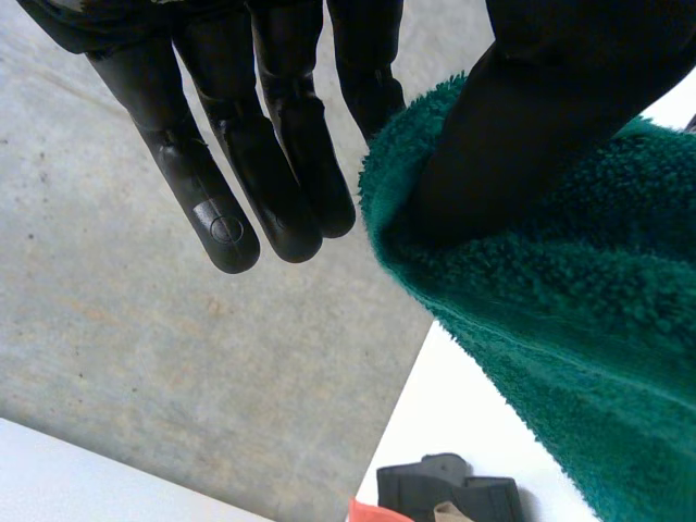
**Question:** how far is pixel (233, 448) from pixel (325, 464) in real life
[metres] No need to be exact. Return JSON.
**Answer:** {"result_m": 0.18}

**Question:** Say the depth of pixel (325, 464). [metres] No need to be exact. Return JSON.
**Answer:** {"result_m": 0.84}

**Question:** Need depth of pixel (426, 405) from the camera. [metres] No need to be exact. Return JSON.
**Answer:** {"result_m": 0.74}

